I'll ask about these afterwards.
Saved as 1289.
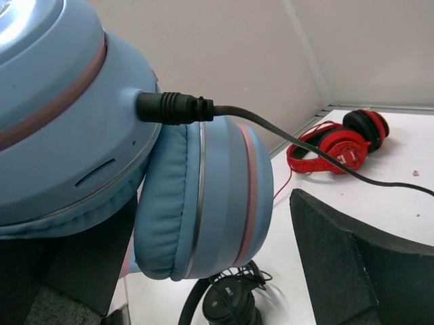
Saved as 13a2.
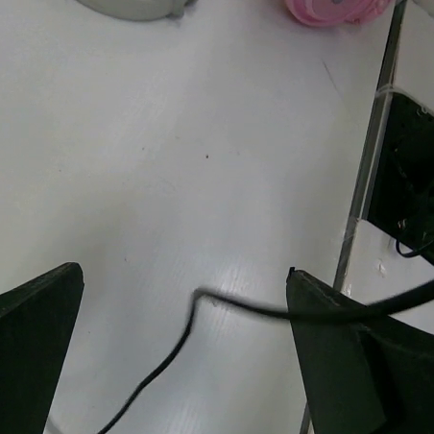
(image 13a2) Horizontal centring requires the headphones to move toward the left.
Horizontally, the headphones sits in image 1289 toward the right.
